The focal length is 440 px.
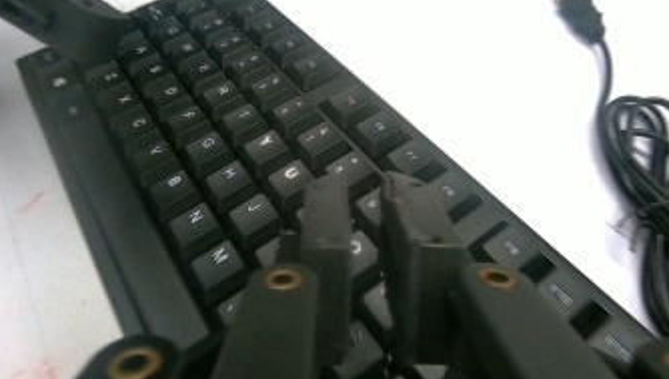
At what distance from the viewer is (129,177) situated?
0.549 feet

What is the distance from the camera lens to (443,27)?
0.799 feet

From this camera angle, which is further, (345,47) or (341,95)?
(345,47)

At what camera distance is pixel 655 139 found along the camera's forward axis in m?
0.186

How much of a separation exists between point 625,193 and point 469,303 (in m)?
0.144

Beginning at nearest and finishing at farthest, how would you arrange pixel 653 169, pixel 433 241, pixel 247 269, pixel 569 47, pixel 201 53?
pixel 433 241 → pixel 247 269 → pixel 653 169 → pixel 201 53 → pixel 569 47

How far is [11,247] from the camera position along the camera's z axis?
0.169 metres

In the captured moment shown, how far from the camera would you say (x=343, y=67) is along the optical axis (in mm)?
197

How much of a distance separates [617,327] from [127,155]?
17.4 centimetres

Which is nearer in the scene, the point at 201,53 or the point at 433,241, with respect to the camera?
the point at 433,241

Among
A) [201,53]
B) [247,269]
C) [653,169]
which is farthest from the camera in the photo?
[201,53]

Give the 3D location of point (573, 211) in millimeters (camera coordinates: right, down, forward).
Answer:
(95, 9, 174)

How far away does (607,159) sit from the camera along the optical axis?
7.34 inches

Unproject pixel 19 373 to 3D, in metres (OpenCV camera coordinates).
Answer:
(-0.105, 0.061, 0.141)

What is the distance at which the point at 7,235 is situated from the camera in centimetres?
17.2

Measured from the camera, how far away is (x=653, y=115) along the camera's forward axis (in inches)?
7.56

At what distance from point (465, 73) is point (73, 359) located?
208 mm

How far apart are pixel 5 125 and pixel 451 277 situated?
0.751ft

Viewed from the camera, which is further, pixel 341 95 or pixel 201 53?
pixel 201 53

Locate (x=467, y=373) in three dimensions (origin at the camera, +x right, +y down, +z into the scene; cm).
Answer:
(2.2, 3.0, 7.1)

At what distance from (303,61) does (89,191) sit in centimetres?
10.4

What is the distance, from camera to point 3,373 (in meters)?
0.141

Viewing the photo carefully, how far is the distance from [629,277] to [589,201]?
0.108 ft
